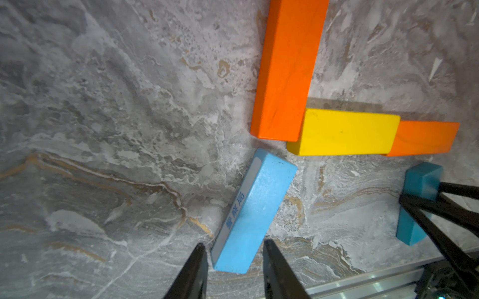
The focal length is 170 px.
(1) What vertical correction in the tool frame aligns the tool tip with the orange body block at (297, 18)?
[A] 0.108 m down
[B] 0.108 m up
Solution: [B] 0.108 m up
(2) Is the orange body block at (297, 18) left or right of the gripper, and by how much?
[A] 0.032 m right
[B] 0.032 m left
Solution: [A] 0.032 m right
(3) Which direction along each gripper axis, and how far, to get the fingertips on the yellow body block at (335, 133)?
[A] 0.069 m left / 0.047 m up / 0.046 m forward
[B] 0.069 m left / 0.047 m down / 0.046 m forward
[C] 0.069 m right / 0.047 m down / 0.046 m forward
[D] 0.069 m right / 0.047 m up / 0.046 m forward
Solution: [D] 0.069 m right / 0.047 m up / 0.046 m forward
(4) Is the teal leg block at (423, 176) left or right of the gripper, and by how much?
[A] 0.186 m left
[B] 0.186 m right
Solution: [B] 0.186 m right
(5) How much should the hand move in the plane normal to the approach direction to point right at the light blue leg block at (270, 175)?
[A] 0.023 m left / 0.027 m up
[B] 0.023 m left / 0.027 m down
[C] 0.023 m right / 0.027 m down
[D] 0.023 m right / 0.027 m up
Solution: [D] 0.023 m right / 0.027 m up
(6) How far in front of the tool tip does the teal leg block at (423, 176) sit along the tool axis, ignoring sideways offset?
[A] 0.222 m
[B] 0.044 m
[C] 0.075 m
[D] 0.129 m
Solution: [C] 0.075 m
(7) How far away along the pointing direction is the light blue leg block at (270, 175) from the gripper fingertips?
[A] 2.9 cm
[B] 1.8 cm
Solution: [A] 2.9 cm
